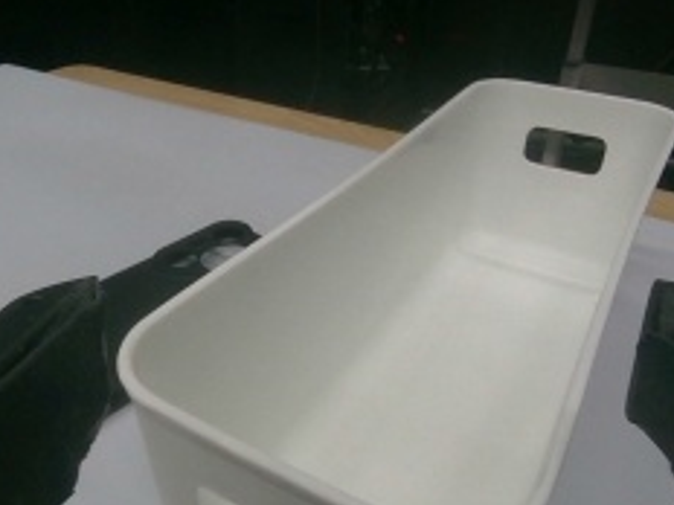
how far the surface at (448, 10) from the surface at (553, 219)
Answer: It comes to 1789 millimetres.
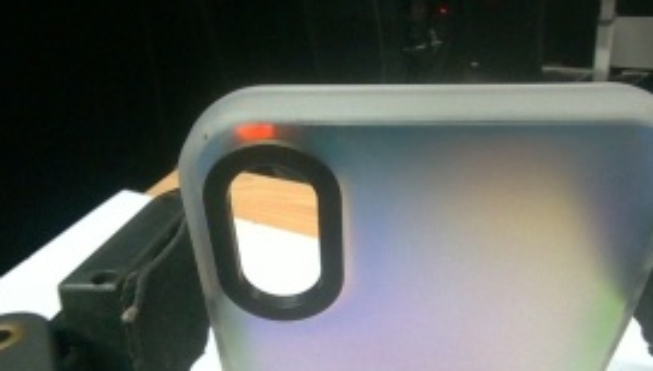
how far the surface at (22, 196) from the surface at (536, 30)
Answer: It comes to 1407 millimetres.
